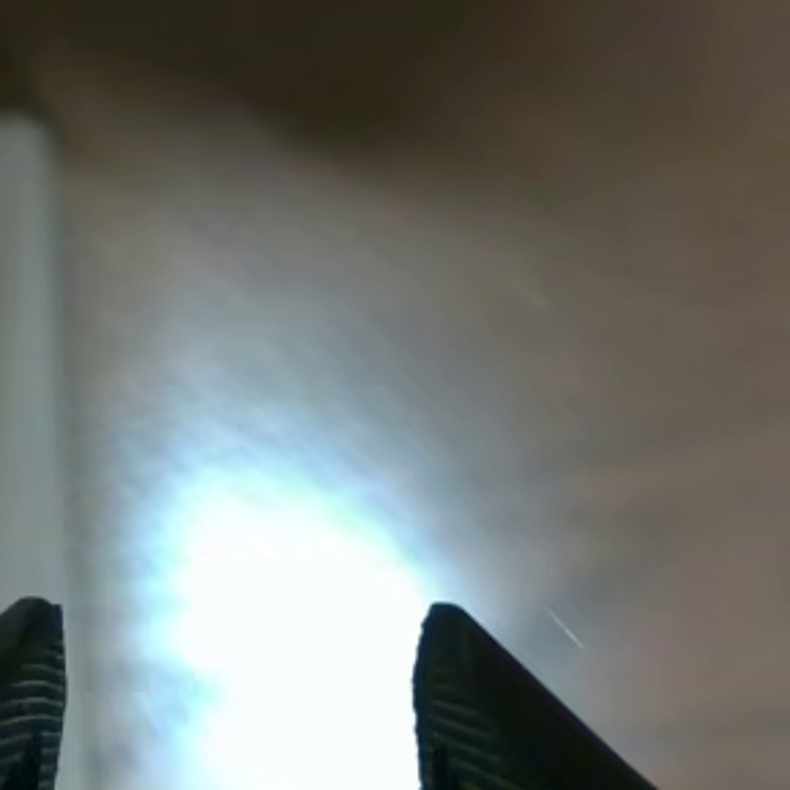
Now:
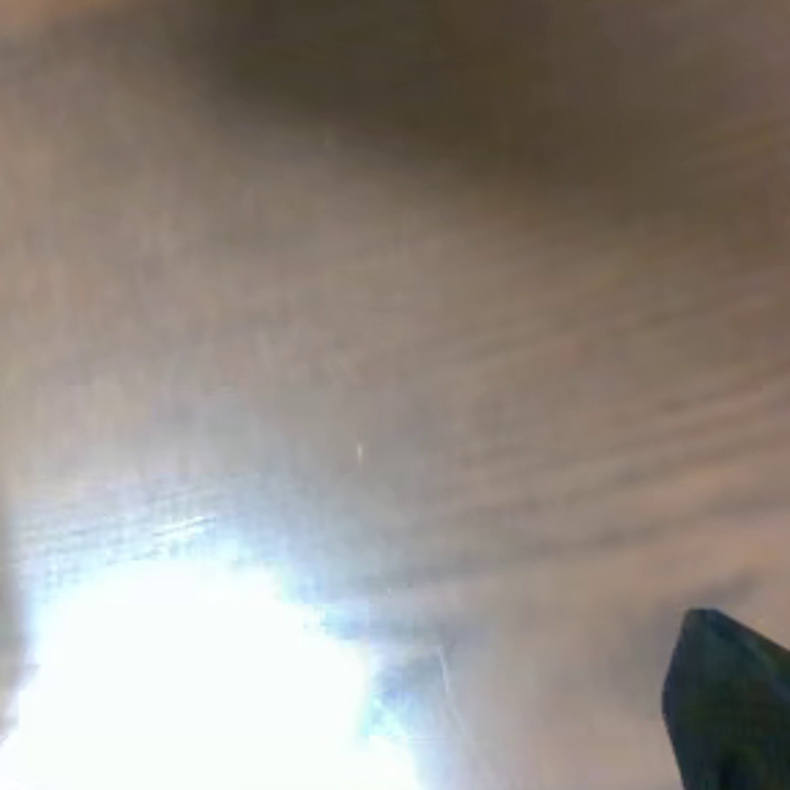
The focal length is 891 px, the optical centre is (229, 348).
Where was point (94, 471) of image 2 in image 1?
[160, 362]
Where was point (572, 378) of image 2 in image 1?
out of view
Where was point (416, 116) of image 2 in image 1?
out of view
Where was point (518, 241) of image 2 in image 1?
out of view
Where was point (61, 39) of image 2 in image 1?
out of view
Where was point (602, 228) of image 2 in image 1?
out of view
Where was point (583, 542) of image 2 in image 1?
out of view
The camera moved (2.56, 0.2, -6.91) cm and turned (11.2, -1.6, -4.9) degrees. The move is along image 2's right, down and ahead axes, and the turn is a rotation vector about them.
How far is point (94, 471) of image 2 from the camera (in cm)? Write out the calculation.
Match in image 1: (160, 362)
Lens distortion: small
With the camera's turn undone = (160, 362) rotated by (-11.2, 1.6, 4.9) degrees = (175, 534)
Disparity in x = 175 − 94 = 81 px
Pixels from centre = 175 − 229 = -54 px
Depth = (focal length × move right − pixels from centre × move ahead) / disparity = (891 × 2.56 − (-54) × (-6.91)) / 81 = (2280.96 − 373.14) / 81 = 1907.82 / 81 = 23.6 cm
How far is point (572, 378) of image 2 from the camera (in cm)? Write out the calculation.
Match in image 1: out of view, so can't triangulate
Depth by eye ≈ 22.3 cm
